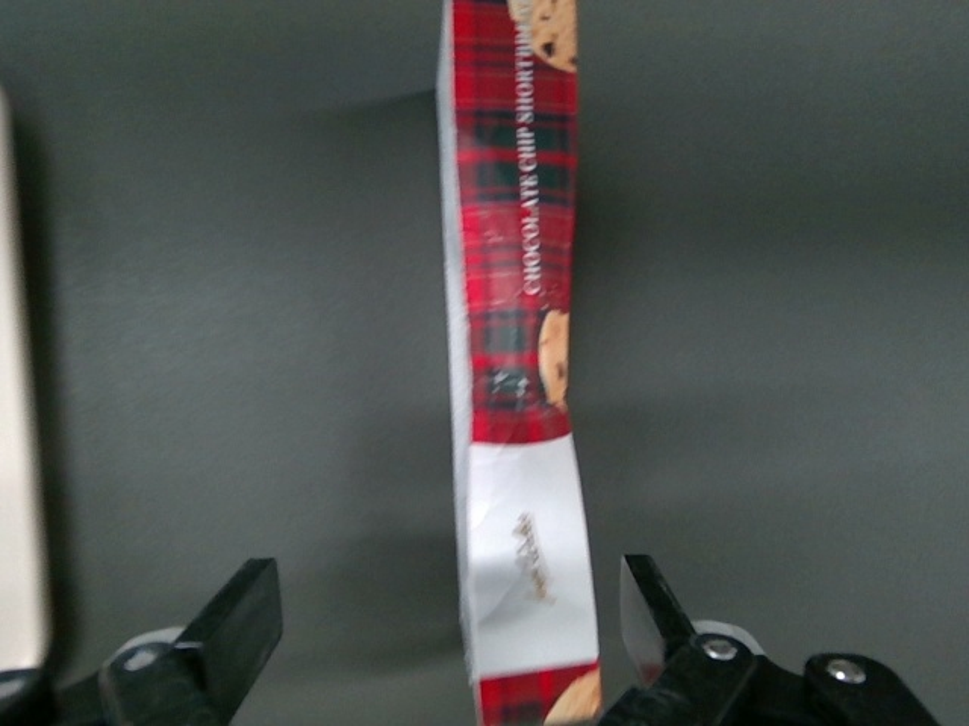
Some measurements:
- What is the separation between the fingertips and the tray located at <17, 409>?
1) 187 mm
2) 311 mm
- 1
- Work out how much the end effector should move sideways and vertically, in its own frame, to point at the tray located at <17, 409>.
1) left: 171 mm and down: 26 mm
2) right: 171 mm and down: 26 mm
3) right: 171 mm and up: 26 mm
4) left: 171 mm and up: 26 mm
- 4
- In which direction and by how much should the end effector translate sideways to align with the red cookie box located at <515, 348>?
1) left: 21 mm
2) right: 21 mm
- 2
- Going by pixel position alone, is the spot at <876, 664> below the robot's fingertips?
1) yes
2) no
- 1
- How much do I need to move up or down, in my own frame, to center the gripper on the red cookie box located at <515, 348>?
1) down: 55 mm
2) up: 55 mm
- 2
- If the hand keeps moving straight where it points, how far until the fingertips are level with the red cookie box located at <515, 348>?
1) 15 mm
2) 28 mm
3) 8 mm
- 2
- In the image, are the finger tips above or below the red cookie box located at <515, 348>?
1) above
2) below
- 2
